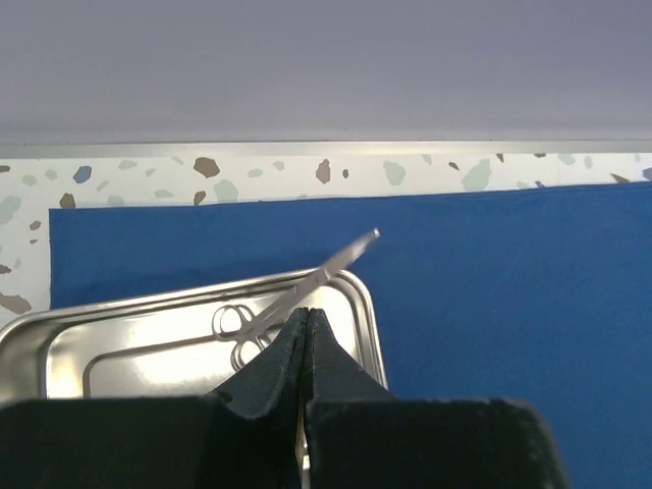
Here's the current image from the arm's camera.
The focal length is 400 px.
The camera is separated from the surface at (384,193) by 325 mm.
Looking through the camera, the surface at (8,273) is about 293 mm away.
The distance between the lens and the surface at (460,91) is 291 mm.
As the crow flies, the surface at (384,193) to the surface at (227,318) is 158 mm.
